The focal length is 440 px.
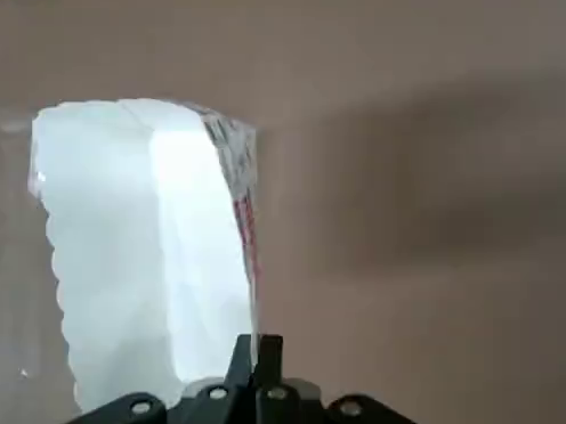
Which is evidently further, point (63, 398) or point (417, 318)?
point (63, 398)

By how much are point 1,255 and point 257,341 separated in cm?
42.1

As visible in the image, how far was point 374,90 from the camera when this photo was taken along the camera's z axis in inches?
13.78

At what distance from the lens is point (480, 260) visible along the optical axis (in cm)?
35.2

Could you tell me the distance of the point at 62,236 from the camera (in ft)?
0.61

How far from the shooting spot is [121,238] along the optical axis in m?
0.18

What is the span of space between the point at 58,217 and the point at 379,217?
25.1 cm

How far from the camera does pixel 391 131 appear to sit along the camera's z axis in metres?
0.35

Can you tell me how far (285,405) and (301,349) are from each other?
1.018ft

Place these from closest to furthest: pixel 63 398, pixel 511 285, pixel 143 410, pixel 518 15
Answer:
pixel 143 410
pixel 518 15
pixel 511 285
pixel 63 398

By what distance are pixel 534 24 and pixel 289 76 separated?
18.4cm

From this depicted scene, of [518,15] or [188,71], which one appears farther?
[188,71]

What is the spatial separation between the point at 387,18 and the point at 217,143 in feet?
0.81

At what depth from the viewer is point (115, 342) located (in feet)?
0.62

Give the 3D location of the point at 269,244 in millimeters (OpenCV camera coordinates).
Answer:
(-12, 29, 393)

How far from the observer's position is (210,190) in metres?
0.16

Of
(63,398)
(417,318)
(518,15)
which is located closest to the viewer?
(518,15)

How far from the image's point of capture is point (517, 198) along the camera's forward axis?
1.108 ft

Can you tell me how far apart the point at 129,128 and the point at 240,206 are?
0.06 metres

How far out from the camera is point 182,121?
0.537ft

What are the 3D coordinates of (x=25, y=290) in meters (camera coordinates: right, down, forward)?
(-0.266, 0.081, 0.455)

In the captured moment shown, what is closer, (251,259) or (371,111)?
(251,259)

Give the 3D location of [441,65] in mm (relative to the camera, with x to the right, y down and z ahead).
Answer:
(120, -112, 336)
